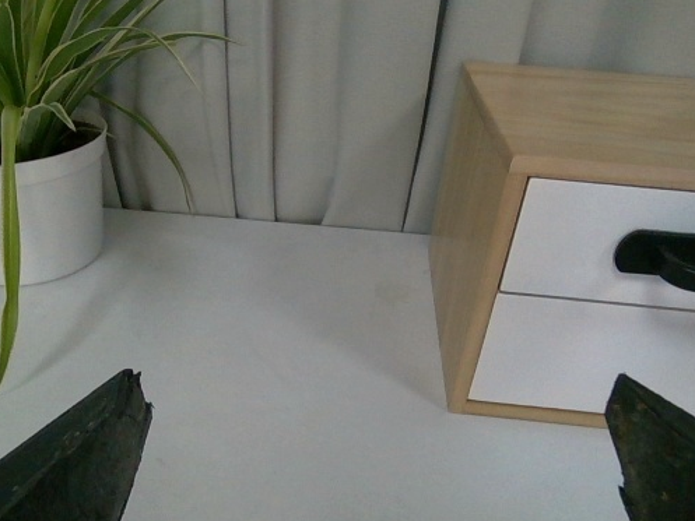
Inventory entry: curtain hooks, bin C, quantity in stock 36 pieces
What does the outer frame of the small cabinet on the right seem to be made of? Light wood
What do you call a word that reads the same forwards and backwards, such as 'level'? It is called a palindrome.
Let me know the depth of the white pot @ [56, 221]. roughly 51.0 cm
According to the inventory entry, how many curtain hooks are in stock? 36 pieces
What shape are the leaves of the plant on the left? Long, thin and pointed
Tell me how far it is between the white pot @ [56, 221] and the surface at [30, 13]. roughly 17.7 cm
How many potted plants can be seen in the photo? There is one potted plant.
